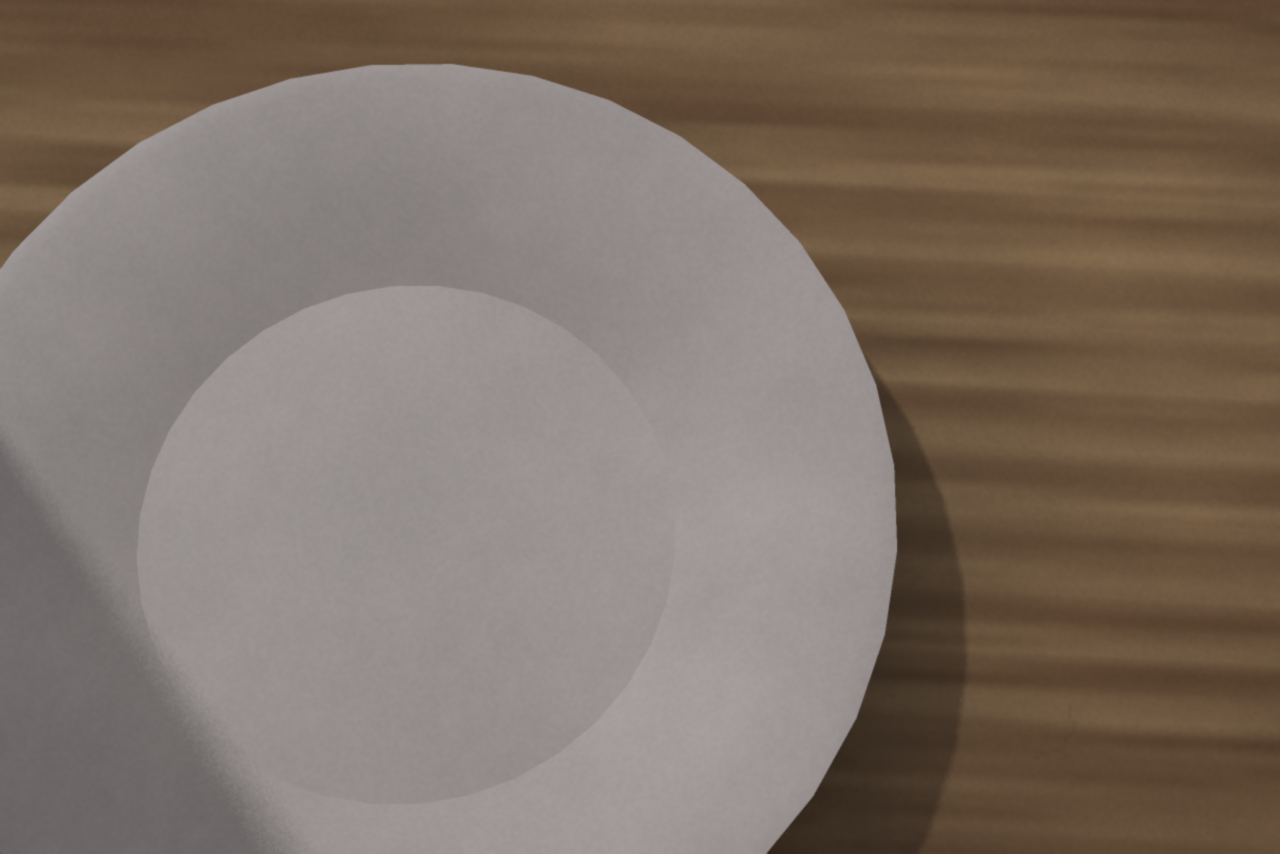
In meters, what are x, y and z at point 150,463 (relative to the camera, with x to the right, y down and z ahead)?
(-0.073, 0.005, 0.348)

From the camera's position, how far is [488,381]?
1.152 ft

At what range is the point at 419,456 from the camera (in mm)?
348

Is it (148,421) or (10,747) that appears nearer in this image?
(10,747)

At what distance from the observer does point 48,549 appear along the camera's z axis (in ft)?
1.109

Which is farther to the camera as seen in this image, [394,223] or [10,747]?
[394,223]

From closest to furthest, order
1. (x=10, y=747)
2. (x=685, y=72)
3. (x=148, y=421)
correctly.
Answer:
1. (x=10, y=747)
2. (x=148, y=421)
3. (x=685, y=72)

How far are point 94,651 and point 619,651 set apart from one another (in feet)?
0.247

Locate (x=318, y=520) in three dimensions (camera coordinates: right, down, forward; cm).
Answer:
(-4.7, 1.4, 34.5)

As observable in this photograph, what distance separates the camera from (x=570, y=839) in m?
0.322

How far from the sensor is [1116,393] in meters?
0.352

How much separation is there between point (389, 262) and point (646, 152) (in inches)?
1.68

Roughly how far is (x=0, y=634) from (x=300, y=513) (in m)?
0.046

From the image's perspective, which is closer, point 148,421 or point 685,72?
point 148,421

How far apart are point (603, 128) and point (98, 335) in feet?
0.267

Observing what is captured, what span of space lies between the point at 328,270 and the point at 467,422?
0.032 metres

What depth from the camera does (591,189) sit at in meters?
0.351

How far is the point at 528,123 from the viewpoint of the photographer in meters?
0.353

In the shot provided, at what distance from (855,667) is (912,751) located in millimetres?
20

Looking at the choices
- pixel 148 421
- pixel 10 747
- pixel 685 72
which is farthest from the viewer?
pixel 685 72

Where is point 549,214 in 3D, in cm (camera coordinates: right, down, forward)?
(-1.4, -3.2, 35.2)

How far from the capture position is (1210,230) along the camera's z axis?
0.360 m

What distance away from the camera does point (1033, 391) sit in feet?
1.156
